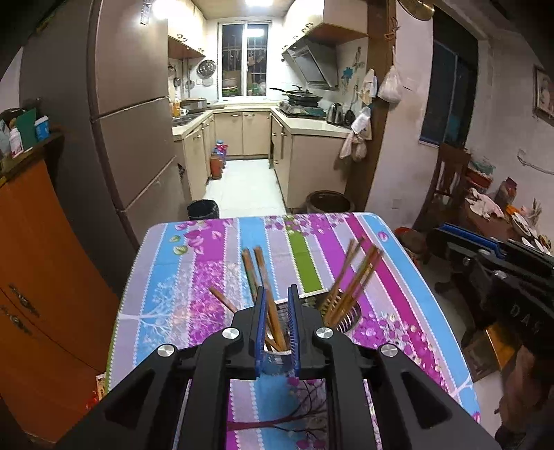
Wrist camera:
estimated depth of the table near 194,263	500 millimetres
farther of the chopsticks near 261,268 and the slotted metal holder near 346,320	the slotted metal holder
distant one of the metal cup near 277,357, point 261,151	point 261,151
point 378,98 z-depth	1081 millimetres
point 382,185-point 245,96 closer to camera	point 382,185
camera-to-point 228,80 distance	2609 millimetres
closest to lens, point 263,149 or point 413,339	point 413,339
